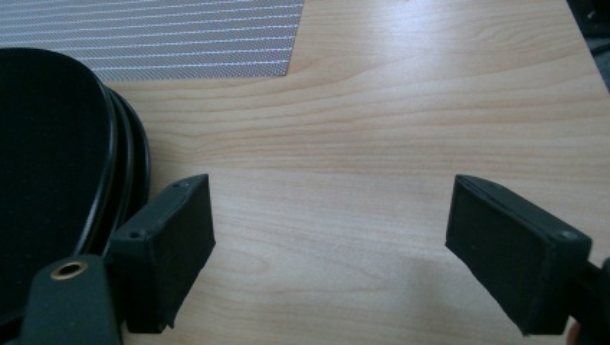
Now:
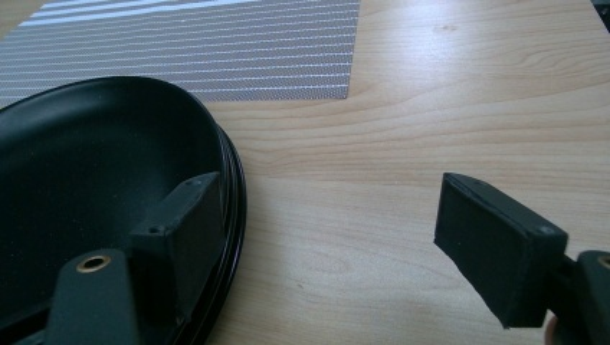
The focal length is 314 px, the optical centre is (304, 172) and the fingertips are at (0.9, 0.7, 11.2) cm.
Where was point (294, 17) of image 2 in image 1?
out of view
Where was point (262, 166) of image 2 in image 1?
[187, 152]
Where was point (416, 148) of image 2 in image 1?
[355, 131]
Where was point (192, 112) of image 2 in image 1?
[90, 92]
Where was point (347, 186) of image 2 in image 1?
[275, 174]
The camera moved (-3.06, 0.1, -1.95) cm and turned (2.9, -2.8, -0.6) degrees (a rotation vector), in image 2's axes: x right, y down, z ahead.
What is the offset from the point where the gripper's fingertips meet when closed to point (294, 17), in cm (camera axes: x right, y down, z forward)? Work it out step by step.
In image 1: out of view, so can't triangulate
Depth by eye ≈ 29.1 cm
Right of the camera = (x − centre x) × depth ÷ focal length = (294 − 304) × 29.1 ÷ 314 = -0.9 cm
Down from the camera = (y − centre y) × depth ÷ focal length = (17 − 172) × 29.1 ÷ 314 = -14.4 cm
From the fingertips = (right, down, depth) − fingertips = (-0.9, -14.4, 29.1) − (0.9, 0.7, 11.2) = (-1.8, -15.1, 17.9) cm
If I closed now, would that point be between the fingertips? no
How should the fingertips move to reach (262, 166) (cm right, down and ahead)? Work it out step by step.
In image 1: (187, 152)
Lens distortion: small
Corrected for the turn = (187, 152) rotated by (-2.9, 2.8, 0.6) degrees = (205, 167)
Disparity in x = 205 − 262 = -57 px
Pixels from centre = 205 − 304 = -99 px
Depth = (focal length × move right − pixels from centre × move ahead) ÷ disparity = (314 × (-3.06) − (-99) × (-1.95)) ÷ (-57) = (-960.84 − 193.05) ÷ (-57) = -1153.89 ÷ (-57) = 20.2 cm
Right of the camera = (x − centre x) × depth ÷ focal length = (262 − 304) × 20.2 ÷ 314 = -2.7 cm
Down from the camera = (y − centre y) × depth ÷ focal length = (166 − 172) × 20.2 ÷ 314 = -0.4 cm
From the fingertips = (right, down, depth) − fingertips = (-2.7, -0.4, 20.2) − (0.9, 0.7, 11.2) = (-3.6, -1.1, 9.0) cm
If I closed now, would that point be between the fingertips? no
